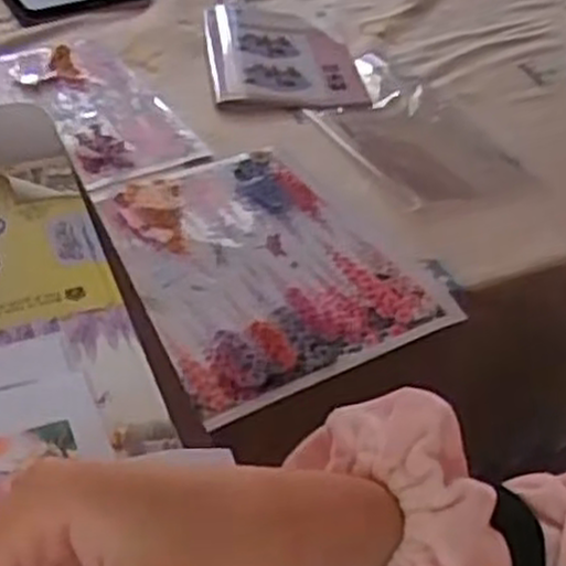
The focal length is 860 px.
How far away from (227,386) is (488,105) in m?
0.682

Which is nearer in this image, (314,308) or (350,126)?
(314,308)

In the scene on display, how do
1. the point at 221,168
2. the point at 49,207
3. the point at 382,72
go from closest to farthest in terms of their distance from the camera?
the point at 49,207, the point at 221,168, the point at 382,72

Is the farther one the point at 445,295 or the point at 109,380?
the point at 445,295

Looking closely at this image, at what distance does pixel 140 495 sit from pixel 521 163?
100.5 cm

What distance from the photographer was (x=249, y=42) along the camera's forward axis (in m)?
1.344

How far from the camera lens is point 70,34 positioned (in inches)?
52.06

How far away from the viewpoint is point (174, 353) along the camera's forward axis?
2.619 feet

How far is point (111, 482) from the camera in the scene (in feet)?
0.671

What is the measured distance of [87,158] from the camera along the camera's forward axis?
1021 millimetres

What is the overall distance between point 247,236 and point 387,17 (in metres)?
0.681

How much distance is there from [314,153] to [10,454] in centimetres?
86.2

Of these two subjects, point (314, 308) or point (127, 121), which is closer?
point (314, 308)

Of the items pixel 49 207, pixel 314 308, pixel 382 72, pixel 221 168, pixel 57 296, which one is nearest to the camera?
pixel 57 296

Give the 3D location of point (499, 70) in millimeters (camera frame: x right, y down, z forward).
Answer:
(325, -319, 1331)

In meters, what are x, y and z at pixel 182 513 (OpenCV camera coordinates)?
(-0.024, 0.056, 0.205)

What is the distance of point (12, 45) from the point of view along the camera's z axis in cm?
125.5

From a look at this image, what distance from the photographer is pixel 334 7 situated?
1.515m

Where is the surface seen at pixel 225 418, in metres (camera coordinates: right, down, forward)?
(-0.050, 0.119, 0.745)

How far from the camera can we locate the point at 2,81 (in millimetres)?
1162

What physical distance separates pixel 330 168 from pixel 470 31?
1.710 ft

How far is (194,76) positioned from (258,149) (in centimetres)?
21.4

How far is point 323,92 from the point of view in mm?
1241
